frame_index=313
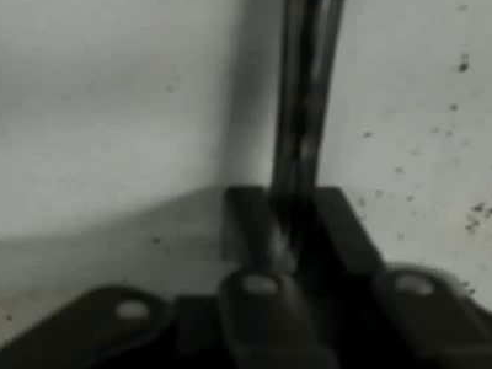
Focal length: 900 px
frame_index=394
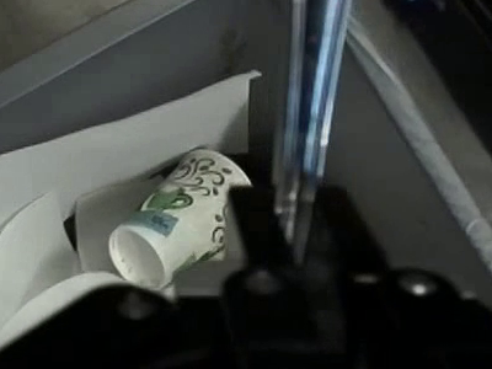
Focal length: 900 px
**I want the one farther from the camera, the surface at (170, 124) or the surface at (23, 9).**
the surface at (23, 9)

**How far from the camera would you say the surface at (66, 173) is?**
70.9 centimeters

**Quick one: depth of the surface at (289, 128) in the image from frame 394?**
16.1 centimeters

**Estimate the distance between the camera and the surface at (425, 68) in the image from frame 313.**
16.1 centimeters

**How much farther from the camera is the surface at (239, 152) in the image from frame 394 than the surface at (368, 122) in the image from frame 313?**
63.8 centimeters

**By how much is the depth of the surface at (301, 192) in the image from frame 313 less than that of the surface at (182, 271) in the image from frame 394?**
56.7 centimeters

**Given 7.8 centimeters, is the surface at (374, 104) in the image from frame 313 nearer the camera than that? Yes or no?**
no

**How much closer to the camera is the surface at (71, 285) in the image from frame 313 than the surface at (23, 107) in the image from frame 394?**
41.5 centimeters

